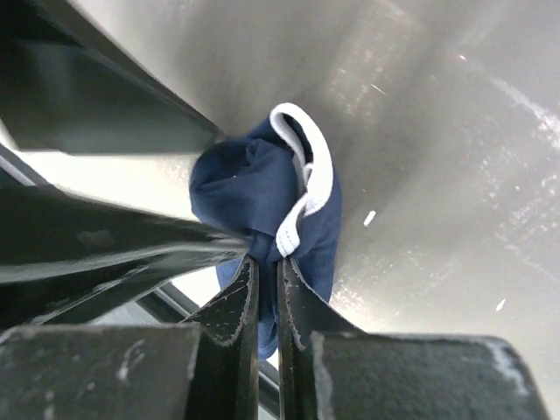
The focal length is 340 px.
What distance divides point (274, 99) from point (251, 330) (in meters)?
0.097

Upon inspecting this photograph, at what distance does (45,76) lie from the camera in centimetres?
9.9

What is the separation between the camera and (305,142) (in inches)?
5.24

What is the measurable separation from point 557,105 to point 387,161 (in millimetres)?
53

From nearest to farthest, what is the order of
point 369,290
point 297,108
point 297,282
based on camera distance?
point 297,282 → point 297,108 → point 369,290

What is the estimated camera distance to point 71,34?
91 millimetres

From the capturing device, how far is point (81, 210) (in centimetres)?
7.6

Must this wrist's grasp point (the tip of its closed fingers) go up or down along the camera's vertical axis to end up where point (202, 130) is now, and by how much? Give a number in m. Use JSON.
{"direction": "up", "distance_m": 0.053}

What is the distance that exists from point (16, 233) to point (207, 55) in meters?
0.107

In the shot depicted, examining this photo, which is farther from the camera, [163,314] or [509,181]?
[163,314]

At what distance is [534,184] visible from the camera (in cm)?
11.3

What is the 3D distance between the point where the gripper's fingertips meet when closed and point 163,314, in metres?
0.129

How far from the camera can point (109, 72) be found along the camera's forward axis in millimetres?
103

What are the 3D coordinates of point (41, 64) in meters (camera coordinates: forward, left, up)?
(0.096, 0.067, 0.042)

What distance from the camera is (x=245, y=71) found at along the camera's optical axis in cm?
13.8

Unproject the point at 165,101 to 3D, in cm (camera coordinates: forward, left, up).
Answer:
(12.0, 4.0, 3.9)

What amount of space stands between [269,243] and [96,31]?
88mm

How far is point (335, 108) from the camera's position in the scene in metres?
0.129

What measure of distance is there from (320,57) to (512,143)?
0.071m

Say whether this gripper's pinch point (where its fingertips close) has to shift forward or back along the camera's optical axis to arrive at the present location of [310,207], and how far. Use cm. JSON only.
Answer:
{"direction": "back", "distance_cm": 2.4}

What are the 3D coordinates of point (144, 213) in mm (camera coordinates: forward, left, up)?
(92, 36, 0)

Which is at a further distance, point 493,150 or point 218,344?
point 493,150

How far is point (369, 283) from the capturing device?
0.510ft

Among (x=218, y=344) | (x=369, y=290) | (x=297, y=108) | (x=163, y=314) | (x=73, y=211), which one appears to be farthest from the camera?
(x=163, y=314)

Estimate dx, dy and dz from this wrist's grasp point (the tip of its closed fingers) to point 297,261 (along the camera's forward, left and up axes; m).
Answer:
(-0.014, -0.011, 0.001)

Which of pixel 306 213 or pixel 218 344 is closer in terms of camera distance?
pixel 218 344

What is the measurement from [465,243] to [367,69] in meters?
0.075
